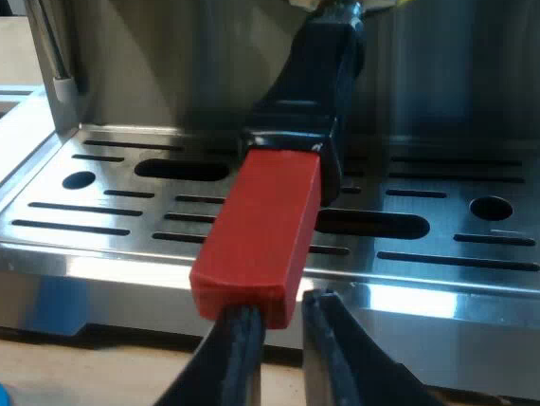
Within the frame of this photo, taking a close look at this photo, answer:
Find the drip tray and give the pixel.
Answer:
(99, 208)

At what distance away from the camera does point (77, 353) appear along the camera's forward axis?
30.4 cm

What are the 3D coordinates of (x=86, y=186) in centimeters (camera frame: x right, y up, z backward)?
(-10.3, 0.9, -32.5)

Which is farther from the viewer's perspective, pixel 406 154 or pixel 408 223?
pixel 406 154

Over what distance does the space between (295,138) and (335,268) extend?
11.6cm

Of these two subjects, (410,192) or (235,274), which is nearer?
(235,274)

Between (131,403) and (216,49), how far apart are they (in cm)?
19.1

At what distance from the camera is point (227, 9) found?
1.019ft

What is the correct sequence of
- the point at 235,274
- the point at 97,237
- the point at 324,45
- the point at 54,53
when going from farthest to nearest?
the point at 54,53, the point at 97,237, the point at 324,45, the point at 235,274

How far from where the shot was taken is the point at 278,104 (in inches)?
6.33

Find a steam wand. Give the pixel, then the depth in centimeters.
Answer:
(52, 46), 34.4 centimeters

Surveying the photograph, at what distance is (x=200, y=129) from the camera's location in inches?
14.18

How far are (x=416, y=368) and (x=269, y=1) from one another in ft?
0.637

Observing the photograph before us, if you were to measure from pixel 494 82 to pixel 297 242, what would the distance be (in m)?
0.218

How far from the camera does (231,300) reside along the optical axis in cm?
11.9

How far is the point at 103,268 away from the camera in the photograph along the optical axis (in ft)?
0.897

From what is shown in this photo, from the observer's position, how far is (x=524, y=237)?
25.8 cm

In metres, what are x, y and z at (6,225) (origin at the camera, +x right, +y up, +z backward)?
(-0.137, -0.012, -0.303)

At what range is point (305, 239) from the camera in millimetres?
135
